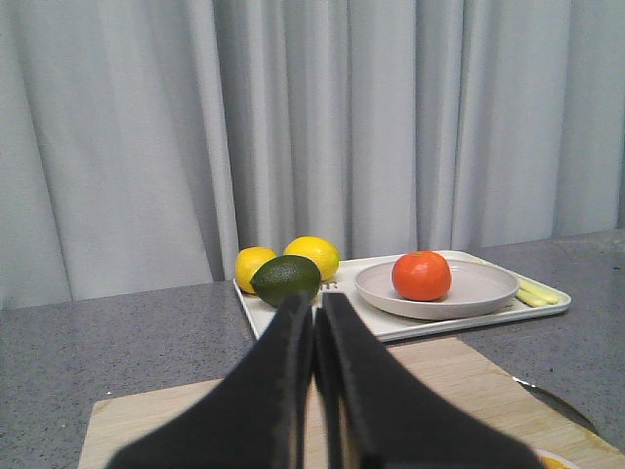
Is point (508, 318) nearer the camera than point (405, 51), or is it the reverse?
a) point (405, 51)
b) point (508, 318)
b)
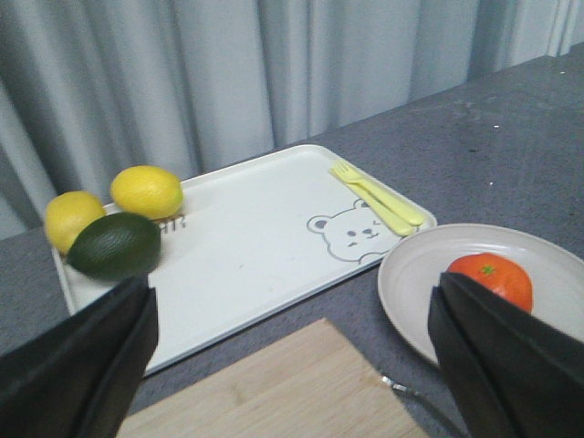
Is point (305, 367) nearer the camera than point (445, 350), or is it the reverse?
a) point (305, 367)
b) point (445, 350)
b)
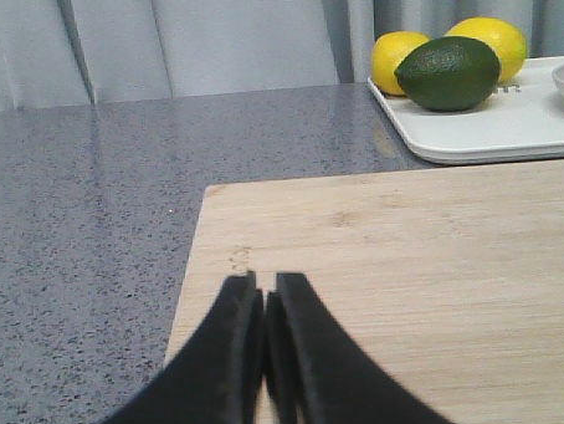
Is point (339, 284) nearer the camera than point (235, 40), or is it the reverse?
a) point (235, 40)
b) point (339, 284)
b)
